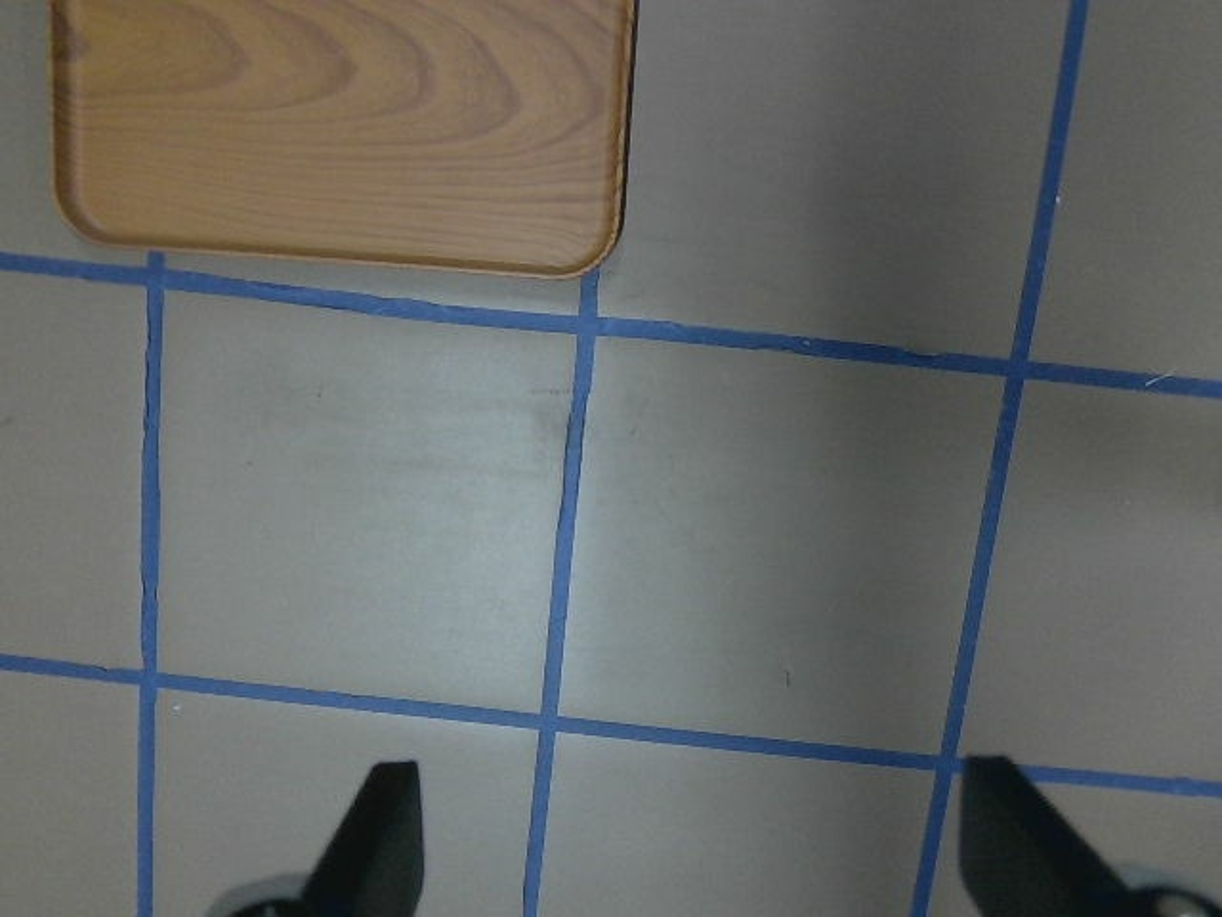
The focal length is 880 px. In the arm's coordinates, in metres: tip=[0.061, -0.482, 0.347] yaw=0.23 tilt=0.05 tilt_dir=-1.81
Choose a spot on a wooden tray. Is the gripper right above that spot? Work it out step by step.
Wooden tray: at (405, 132)
Spot straight below the gripper: (652, 468)
Error right in the picture ≈ -0.132 m
Error up in the picture ≈ 0.185 m
Picture right, in the arm's axes = (cos(yaw), sin(yaw)) = (cos(0.23), sin(0.23)) = (0.974, 0.228)
Picture up, in the arm's axes = (-sin(yaw), cos(yaw)) = (-0.228, 0.974)
Move = error right × picture right + error up × picture up = -0.132 × (0.974, 0.228) + 0.185 × (-0.228, 0.974) = (-0.171, 0.150) m
New position = tip + move = (0.061, -0.482) + (-0.171, 0.150) = (-0.110, -0.332) m
Distance to move = √((-0.171)² + 0.150²) = 0.227 m
Lined up (within 0.02 m)? 0.227 ≥ 0.02, so no
